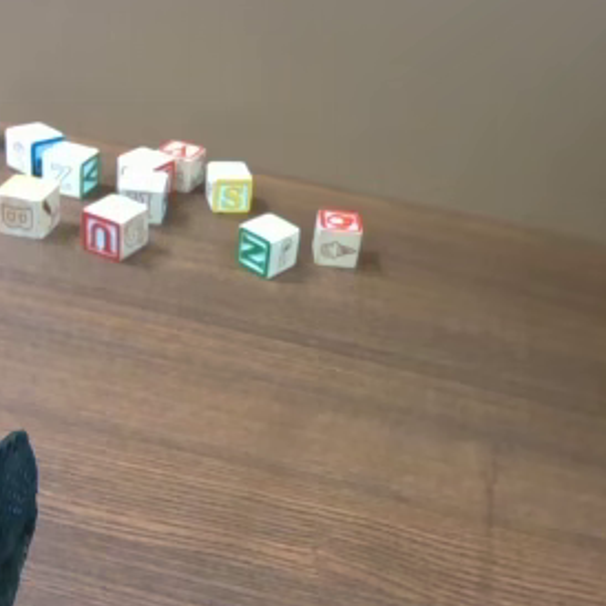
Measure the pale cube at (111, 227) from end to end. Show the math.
Real size ~ 4.1 cm
Endpoints: (82, 227), (149, 227)
Size in the image = 149 - 82 = 67 px
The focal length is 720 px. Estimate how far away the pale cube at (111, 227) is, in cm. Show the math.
Depth = focal length * real size / size in the image = 720 * 4.1 / 67 = 44.1 cm
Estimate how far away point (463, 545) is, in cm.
31.1
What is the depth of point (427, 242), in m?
0.57
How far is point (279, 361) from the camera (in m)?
0.40
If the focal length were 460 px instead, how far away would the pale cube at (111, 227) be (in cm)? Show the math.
Depth = focal length * real size / size in the image = 460 * 4.1 / 67 = 28.1 cm
